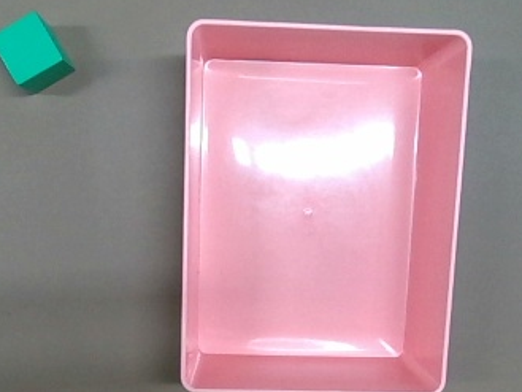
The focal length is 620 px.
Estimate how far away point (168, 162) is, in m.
0.62
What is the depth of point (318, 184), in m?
0.63
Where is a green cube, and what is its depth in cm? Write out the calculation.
Location: (26, 45)
Edges: (7, 69), (56, 39)
Apparent span = √((56 − 7)² + (69 − 39)²) = 57 px
Physical span ≈ 5.2 cm
Depth = focal length × physical span / apparent span = 620 × 5.2 / 57 = 56.6 cm
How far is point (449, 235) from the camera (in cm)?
55.0
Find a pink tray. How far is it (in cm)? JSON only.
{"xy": [326, 129], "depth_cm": 61.8}
